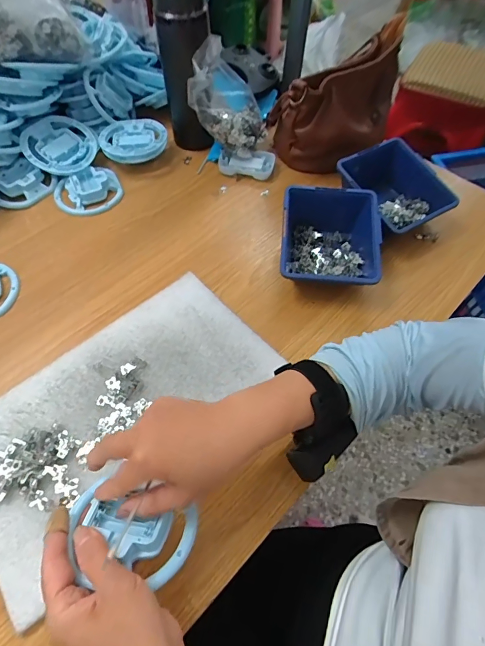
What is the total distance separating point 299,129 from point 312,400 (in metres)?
0.406

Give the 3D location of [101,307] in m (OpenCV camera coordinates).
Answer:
(-0.180, -0.020, 0.483)

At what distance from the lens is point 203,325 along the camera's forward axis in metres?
0.461

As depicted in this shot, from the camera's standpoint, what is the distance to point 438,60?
44.53 inches

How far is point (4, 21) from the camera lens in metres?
0.511

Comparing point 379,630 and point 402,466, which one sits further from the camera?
point 402,466

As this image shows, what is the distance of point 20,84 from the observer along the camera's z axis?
0.538 metres

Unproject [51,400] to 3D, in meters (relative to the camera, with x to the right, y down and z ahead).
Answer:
(-0.208, 0.084, 0.411)

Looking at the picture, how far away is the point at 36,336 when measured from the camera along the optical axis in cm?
46.2

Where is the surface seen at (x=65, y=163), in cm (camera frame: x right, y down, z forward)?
(-27.2, -24.5, 57.8)

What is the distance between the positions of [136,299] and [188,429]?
0.832ft

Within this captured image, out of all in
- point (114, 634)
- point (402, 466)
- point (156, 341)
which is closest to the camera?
point (114, 634)

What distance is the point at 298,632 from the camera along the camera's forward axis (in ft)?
1.439

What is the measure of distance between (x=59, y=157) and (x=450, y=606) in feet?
2.266

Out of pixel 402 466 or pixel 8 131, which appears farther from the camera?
pixel 402 466

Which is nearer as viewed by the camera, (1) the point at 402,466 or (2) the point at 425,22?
(1) the point at 402,466

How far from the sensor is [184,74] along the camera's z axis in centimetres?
53.3

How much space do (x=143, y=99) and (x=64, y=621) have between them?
710 mm

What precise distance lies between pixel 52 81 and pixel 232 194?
1.004ft

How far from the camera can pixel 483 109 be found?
3.678 ft

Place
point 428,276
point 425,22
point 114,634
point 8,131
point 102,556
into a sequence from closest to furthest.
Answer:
point 114,634, point 102,556, point 428,276, point 8,131, point 425,22

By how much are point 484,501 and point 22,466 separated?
39.1cm

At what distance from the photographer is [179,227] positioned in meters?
0.557
